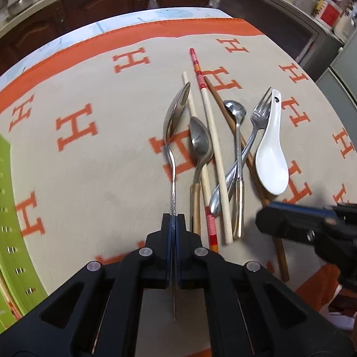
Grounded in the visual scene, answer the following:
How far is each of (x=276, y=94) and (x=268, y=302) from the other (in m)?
0.198

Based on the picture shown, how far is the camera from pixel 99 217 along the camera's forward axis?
126 mm

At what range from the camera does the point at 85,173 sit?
13.5cm

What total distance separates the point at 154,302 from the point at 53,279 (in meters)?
0.098

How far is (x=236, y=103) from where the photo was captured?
16.0 cm

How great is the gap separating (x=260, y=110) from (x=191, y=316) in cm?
21.8

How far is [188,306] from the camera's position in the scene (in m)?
0.113

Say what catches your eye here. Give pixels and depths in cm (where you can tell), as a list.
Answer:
- red-striped chopstick (197, 65): 17.6 cm
- wooden-handled spoon (200, 143): 14.0 cm
- brown chopstick (220, 99): 16.4 cm
- white ceramic spoon (272, 156): 14.7 cm
- large steel spoon (175, 110)
- small steel spoon (236, 110): 15.8 cm

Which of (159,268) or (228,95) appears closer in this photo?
(159,268)

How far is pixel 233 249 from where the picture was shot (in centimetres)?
12.8

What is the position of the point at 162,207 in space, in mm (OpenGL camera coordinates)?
(-13, -23, -133)

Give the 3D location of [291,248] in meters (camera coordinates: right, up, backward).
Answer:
(0.113, -0.071, -0.131)

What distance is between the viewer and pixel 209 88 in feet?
0.563

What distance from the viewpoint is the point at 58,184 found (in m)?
0.129

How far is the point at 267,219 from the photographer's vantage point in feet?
0.304

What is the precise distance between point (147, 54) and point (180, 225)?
8.45 inches

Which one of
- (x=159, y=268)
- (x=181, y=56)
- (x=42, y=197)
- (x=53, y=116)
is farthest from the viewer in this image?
(x=181, y=56)

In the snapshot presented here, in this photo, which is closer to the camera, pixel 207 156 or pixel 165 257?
pixel 165 257
